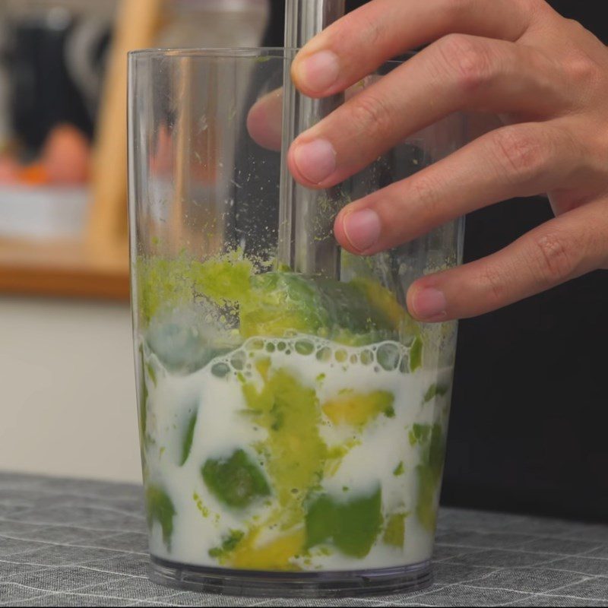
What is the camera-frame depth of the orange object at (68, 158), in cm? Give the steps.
Edge pixels: (65, 124), (65, 185)
Physical span across the line of sight ≈ 4.8 cm
Span in pixels = 185 - 124 = 61 px
Focal length ≈ 2230 px
Depth = focal length × physical span / span in pixels = 2230 × 4.8 / 61 = 175.5 cm
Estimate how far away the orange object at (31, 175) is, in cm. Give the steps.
Edge pixels: (18, 174), (48, 174)
Physical span across the line of sight ≈ 2.3 cm
Span in pixels = 48 - 18 = 30 px
Depth = focal length × physical span / span in pixels = 2230 × 2.3 / 30 = 171.0 cm
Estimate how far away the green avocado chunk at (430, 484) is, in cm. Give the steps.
Edge pixels: (436, 423), (423, 527)
Physical span across the line of sight ≈ 2.7 cm
Span in pixels = √((436 - 423)² + (527 - 423)²) = 105 px
Depth = focal length × physical span / span in pixels = 2230 × 2.7 / 105 = 57.3 cm
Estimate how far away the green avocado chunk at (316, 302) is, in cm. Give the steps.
Edge pixels: (239, 316), (411, 324)
Physical span across the line of sight ≈ 4.2 cm
Span in pixels = √((411 - 239)² + (324 - 316)²) = 172 px
Depth = focal length × physical span / span in pixels = 2230 × 4.2 / 172 = 54.5 cm
